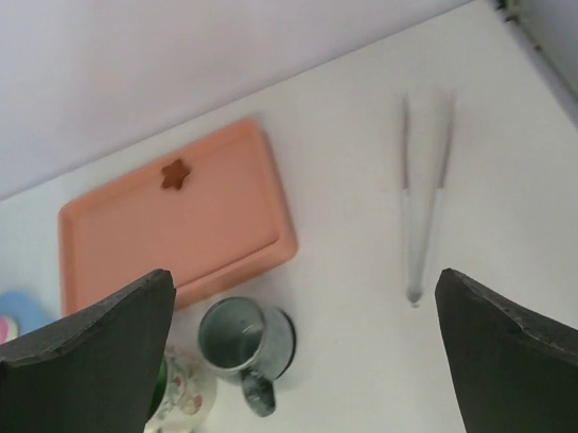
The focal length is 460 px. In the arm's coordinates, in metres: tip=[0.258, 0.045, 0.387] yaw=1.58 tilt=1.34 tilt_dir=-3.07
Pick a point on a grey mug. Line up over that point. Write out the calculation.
Grey mug: pixel (245, 334)
Spot straight below the gripper: (409, 390)
Gap right in the image ≈ -0.175 m
Gap up in the image ≈ 0.062 m
Image right, in the arm's axes = (cos(yaw), sin(yaw)) = (cos(1.58), sin(1.58)) = (-0.009, 1.000)
Image up, in the arm's axes = (-sin(yaw), cos(yaw)) = (-1.000, -0.009)
Move = gap right × image right + gap up × image up = -0.175 × (-0.009, 1.000) + 0.062 × (-1.000, -0.009) = (-0.060, -0.176) m
New position = tip + move = (0.258, 0.045) + (-0.060, -0.176) = (0.198, -0.131) m
Distance to move = √((-0.060)² + (-0.176)²) = 0.186 m
Lined up already (within 0.02 m)? 0.186 ≥ 0.02, so no
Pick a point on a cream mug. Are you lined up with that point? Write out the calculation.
Cream mug: pixel (186, 385)
Spot straight below the gripper: (409, 390)
Gap right in the image ≈ -0.229 m
Gap up in the image ≈ 0.004 m
Image right, in the arm's axes = (cos(yaw), sin(yaw)) = (cos(1.58), sin(1.58)) = (-0.009, 1.000)
Image up, in the arm's axes = (-sin(yaw), cos(yaw)) = (-1.000, -0.009)
Move = gap right × image right + gap up × image up = -0.229 × (-0.009, 1.000) + 0.004 × (-1.000, -0.009) = (-0.002, -0.229) m
New position = tip + move = (0.258, 0.045) + (-0.002, -0.229) = (0.256, -0.184) m
Distance to move = √((-0.002)² + (-0.229)²) = 0.229 m
Lined up (within 0.02 m)? 0.229 ≥ 0.02, so no
